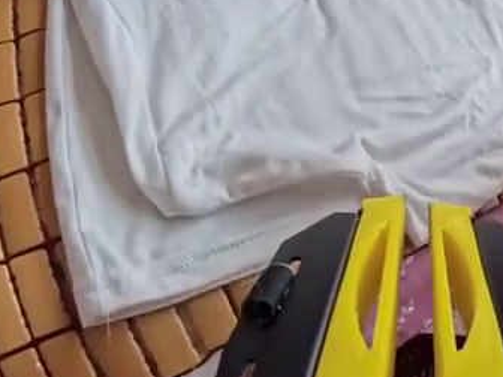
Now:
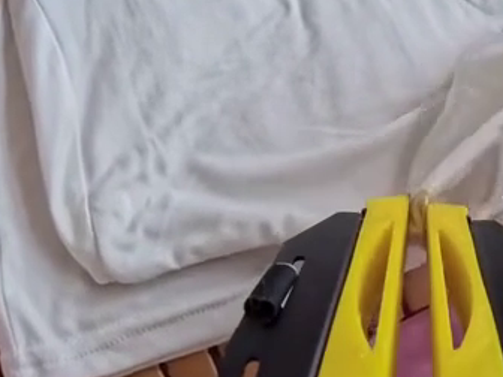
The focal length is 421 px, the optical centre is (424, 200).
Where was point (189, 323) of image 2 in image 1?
[249, 246]
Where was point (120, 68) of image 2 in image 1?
[176, 43]
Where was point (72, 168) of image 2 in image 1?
[142, 121]
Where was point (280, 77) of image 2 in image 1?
[307, 52]
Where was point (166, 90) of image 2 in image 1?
[217, 61]
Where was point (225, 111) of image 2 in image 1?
[266, 78]
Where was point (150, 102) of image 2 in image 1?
[205, 70]
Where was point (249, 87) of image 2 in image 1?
[283, 60]
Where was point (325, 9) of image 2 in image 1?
[337, 0]
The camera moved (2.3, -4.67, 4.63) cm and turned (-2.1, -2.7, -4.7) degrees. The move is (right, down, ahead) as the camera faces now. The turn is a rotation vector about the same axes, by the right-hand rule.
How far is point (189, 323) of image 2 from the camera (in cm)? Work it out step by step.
Match in image 1: (249, 246)
Lens distortion: too large to triangulate
Depth ≈ 17.2 cm
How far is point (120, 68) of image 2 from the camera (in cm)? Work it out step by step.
Match in image 1: (176, 43)
Lens distortion: too large to triangulate
Depth ≈ 17.2 cm
